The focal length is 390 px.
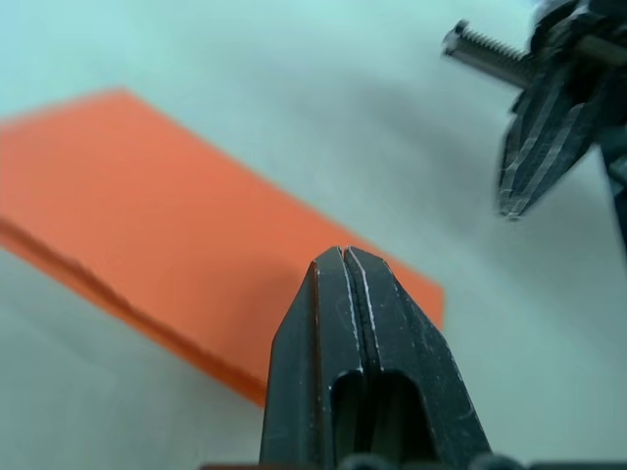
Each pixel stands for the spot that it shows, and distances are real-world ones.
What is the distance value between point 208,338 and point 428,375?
0.052 m

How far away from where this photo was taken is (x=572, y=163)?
139 millimetres

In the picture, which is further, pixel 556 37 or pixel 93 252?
pixel 556 37

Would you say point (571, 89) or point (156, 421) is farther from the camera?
point (571, 89)

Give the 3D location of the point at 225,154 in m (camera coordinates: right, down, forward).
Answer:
(-0.031, -0.029, 0.137)

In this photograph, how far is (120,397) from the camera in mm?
89

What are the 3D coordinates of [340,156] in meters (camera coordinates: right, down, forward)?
(0.012, -0.035, 0.171)

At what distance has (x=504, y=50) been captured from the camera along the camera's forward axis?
175mm

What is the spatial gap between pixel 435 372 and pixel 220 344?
0.050m

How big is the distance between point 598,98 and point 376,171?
0.086 meters

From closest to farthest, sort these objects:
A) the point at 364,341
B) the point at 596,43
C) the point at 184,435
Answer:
the point at 364,341, the point at 184,435, the point at 596,43

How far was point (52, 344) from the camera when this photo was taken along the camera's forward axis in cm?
9.1

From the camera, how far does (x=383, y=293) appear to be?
2.77 inches

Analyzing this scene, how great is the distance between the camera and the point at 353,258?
8.1 centimetres

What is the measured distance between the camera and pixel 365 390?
6.0cm

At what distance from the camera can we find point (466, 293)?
14.4 cm

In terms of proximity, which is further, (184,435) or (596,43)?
(596,43)

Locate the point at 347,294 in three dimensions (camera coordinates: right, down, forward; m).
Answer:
(0.006, 0.011, 0.070)

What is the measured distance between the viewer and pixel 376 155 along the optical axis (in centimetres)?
18.2

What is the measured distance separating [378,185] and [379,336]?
0.375ft

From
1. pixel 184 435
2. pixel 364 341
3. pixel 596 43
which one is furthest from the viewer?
pixel 596 43

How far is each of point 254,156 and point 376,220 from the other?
0.055 metres

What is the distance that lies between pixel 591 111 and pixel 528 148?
0.026 m
